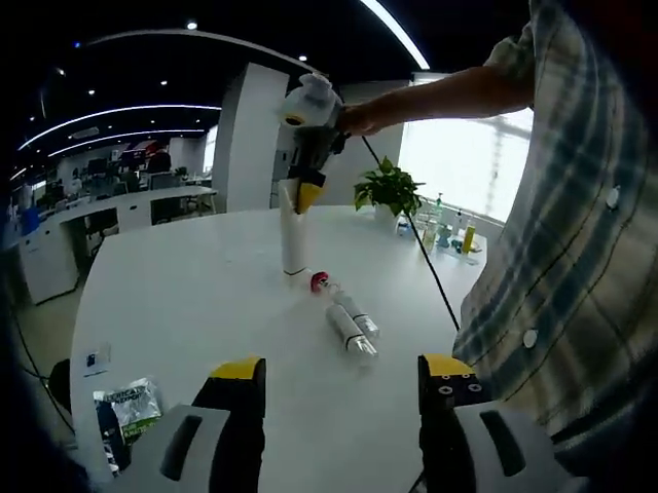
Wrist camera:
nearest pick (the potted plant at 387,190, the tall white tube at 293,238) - the tall white tube
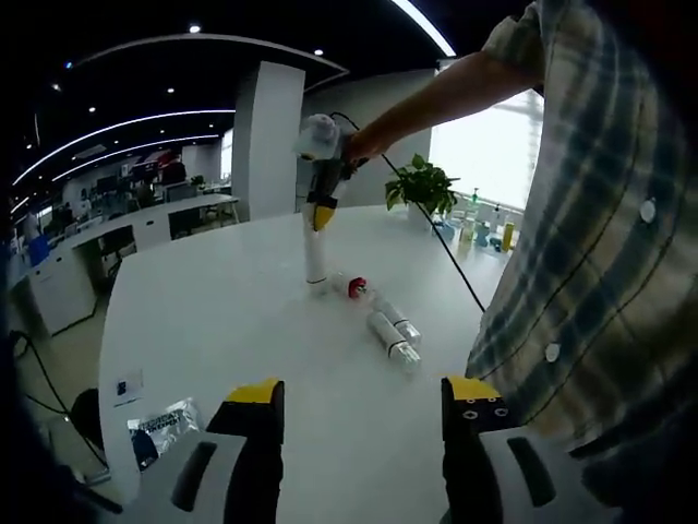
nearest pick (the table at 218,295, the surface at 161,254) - the table at 218,295
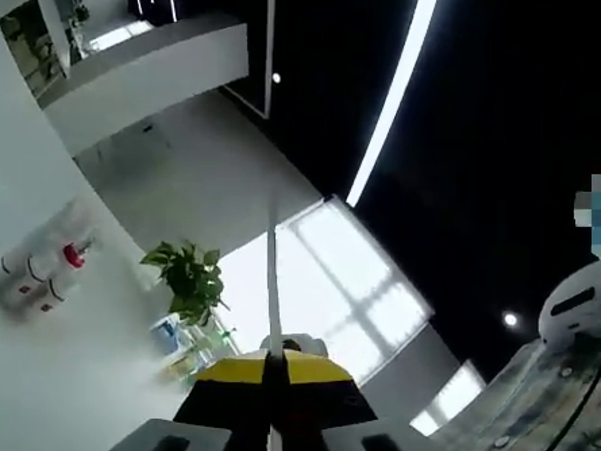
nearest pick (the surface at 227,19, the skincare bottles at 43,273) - the skincare bottles at 43,273
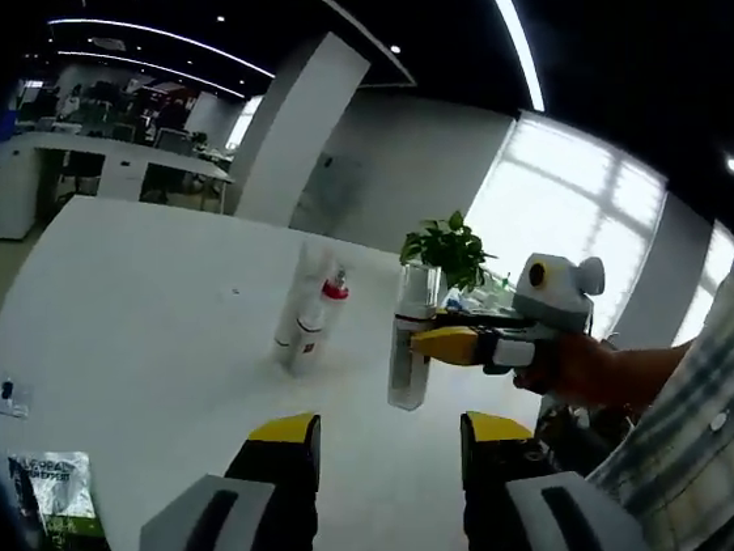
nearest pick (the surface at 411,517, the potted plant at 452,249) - the surface at 411,517
